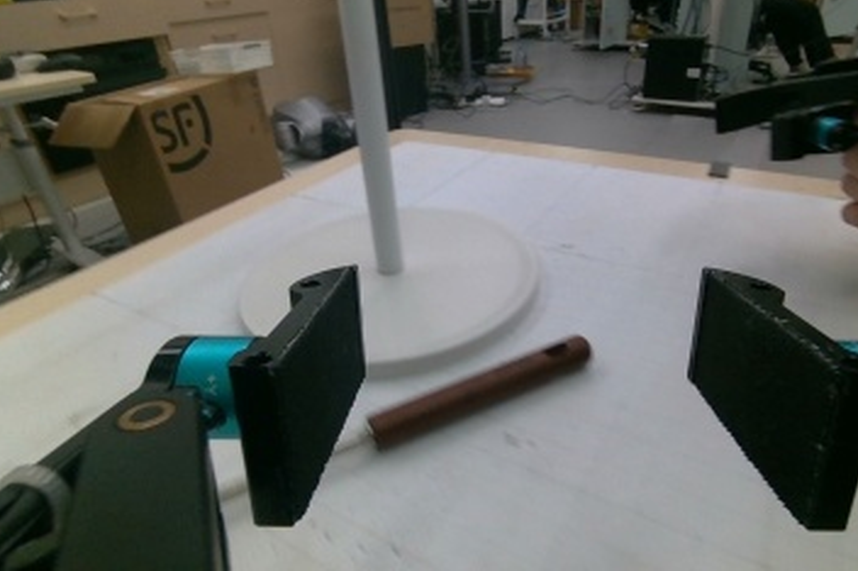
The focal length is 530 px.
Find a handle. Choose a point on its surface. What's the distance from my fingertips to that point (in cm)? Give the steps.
Where the fingertips would meet: at (522, 313), depth ≈ 11.4 cm
Handle: at (403, 420), depth ≈ 25.1 cm
Ahead = object depth - fingertip depth = 25.1 - 11.4 = 13.7 cm
Right of the fingertips ≈ -4.5 cm
Down from the fingertips ≈ 6.0 cm
Straight-line distance = sqrt(ahead^2 + right^2 + down^2) = sqrt(13.7^2 + (-4.5)^2 + 6.0^2) = 15.6 cm
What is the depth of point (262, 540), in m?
0.218
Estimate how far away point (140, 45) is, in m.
2.306
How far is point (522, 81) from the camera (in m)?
3.747
